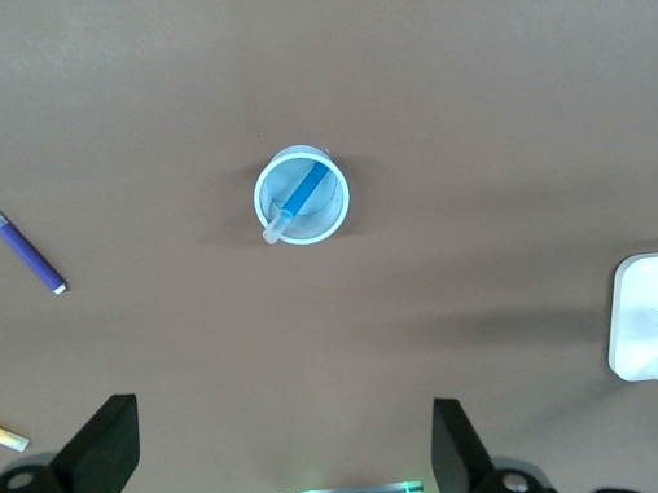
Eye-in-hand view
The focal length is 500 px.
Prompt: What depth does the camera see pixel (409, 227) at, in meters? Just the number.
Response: 0.59

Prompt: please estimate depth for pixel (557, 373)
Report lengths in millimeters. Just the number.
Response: 663

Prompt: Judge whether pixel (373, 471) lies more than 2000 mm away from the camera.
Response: No

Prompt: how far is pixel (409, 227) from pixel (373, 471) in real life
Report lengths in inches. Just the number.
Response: 14

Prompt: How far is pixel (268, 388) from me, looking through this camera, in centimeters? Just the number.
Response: 65

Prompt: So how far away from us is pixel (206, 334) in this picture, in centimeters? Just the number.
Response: 62

